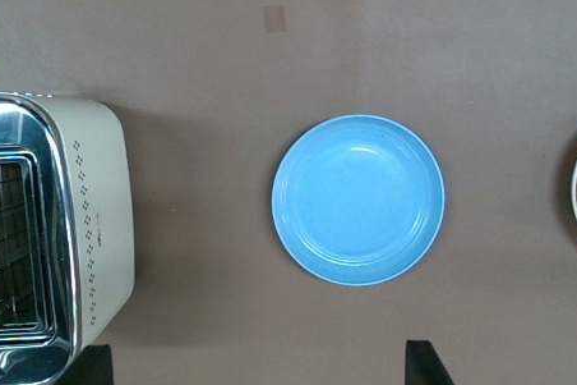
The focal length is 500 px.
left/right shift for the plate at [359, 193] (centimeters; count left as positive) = -8.6
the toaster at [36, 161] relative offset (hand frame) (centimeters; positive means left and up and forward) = (19.6, 4.6, 23.4)
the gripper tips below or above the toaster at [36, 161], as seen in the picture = below
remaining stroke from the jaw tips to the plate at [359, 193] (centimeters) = 41.7
